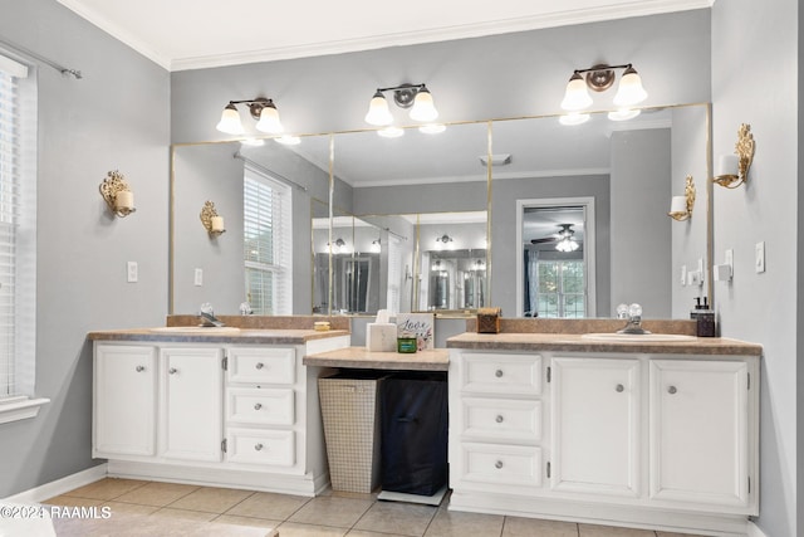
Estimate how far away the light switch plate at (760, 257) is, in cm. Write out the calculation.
Endpoints: (760, 241), (760, 273)
Actual size ≈ 12.3 cm
Size in the image = 273 - 241 = 32 px
Focal length ≈ 590 px
Distance = focal length * actual size / size in the image = 590 * 12.3 / 32 = 226.8 cm
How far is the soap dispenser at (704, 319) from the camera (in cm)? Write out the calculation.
Endpoints: (703, 296), (705, 337)
Actual size ≈ 19.0 cm
Size in the image = sqrt((705 - 703)^2 + (337 - 296)^2) = 41 px
Distance = focal length * actual size / size in the image = 590 * 19.0 / 41 = 273.4 cm
